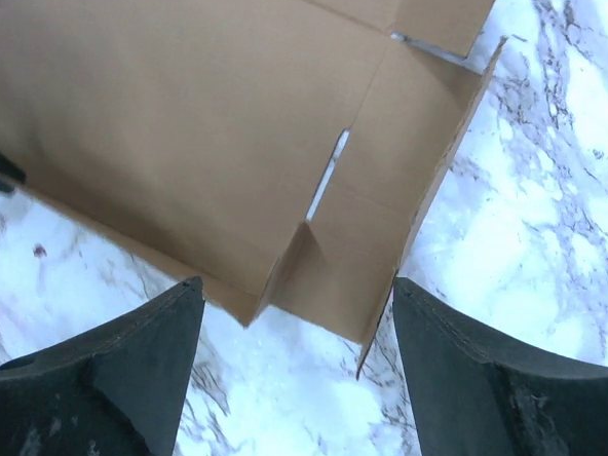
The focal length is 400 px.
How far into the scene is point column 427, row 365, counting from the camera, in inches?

4.1

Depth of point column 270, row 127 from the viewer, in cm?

25.3

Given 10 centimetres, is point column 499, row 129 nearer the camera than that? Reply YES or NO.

NO

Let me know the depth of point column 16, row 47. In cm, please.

26.9

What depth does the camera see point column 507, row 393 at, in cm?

6.0

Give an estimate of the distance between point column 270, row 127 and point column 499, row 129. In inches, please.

5.4

